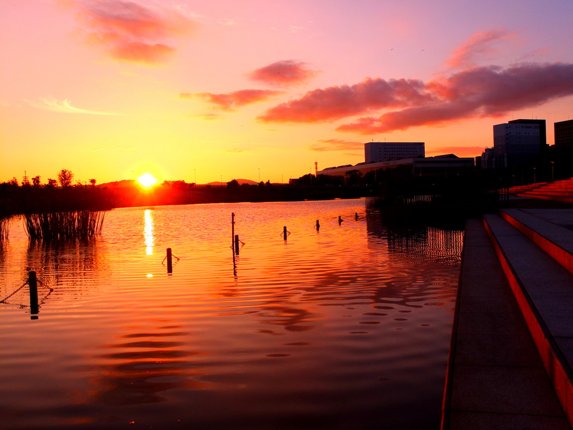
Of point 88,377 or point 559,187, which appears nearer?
point 88,377

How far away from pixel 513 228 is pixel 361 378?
1237 centimetres

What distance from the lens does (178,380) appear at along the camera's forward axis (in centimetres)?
599

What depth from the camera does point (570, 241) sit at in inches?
373

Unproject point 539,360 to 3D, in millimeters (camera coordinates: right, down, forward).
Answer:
(2689, 1552, 5160)

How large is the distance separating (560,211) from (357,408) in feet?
59.0

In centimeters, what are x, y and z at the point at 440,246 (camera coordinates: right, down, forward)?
(595, 120, 1872)

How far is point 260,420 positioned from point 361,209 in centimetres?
5686

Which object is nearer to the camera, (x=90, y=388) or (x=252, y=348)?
(x=90, y=388)

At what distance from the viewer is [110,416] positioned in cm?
511

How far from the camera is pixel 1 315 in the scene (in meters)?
9.99

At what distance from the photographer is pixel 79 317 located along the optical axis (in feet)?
31.2

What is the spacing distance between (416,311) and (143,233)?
27317 millimetres

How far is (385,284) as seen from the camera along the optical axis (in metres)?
11.4

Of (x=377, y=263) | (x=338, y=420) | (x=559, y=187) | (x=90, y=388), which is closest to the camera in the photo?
(x=338, y=420)

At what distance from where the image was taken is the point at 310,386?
5688 mm

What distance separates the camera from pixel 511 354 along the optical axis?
540cm

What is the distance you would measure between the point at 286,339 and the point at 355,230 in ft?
68.9

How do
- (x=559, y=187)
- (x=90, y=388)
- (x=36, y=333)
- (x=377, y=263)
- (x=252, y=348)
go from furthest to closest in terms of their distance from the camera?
(x=559, y=187) → (x=377, y=263) → (x=36, y=333) → (x=252, y=348) → (x=90, y=388)

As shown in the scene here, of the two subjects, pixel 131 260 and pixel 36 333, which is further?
pixel 131 260

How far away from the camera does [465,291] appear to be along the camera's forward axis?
8484mm

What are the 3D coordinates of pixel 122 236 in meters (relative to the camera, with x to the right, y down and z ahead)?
(-10.21, 1.34, 30.23)

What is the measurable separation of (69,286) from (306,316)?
7593 mm
